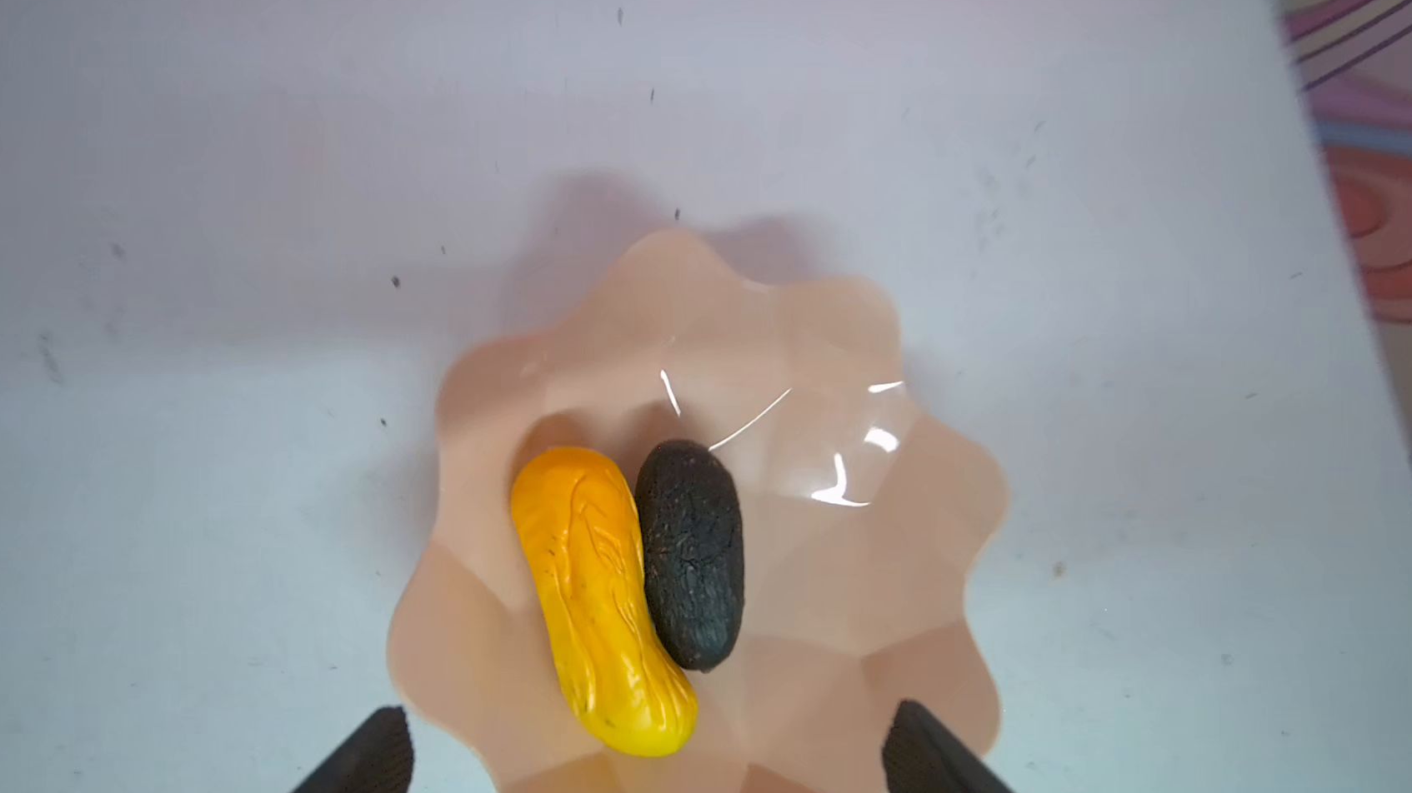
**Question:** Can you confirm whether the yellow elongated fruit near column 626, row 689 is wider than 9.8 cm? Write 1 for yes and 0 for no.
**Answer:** 0

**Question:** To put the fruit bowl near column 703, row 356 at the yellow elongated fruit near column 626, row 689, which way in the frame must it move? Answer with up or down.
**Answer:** down

